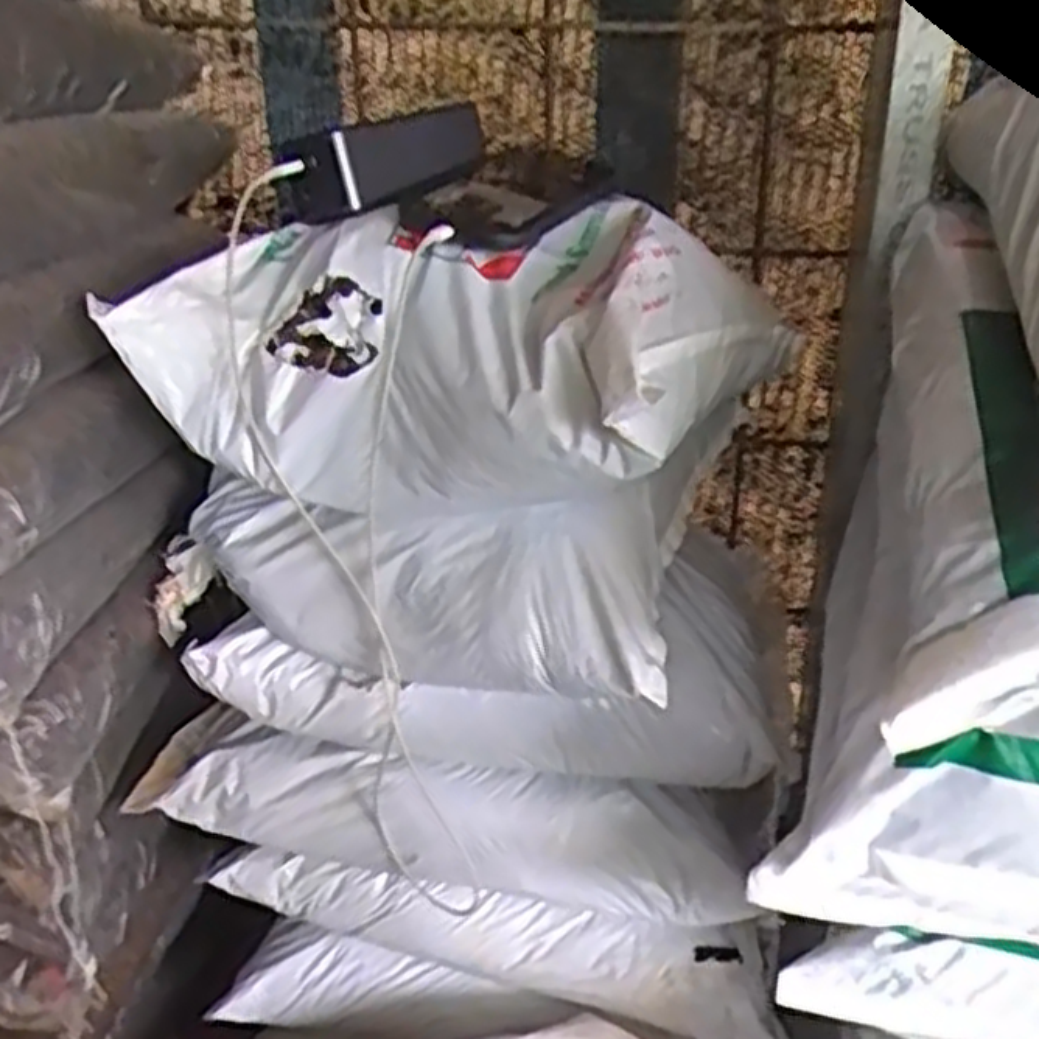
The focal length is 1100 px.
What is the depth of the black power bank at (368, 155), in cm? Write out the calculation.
Edge pixels: (277, 189), (484, 138)
Physical size ≈ 12.9 cm
Size in pixels = sqrt((484 - 277)^2 + (189 - 138)^2) = 213 px
Depth = focal length * physical size / size in pixels = 1100 * 12.9 / 213 = 66.6 cm
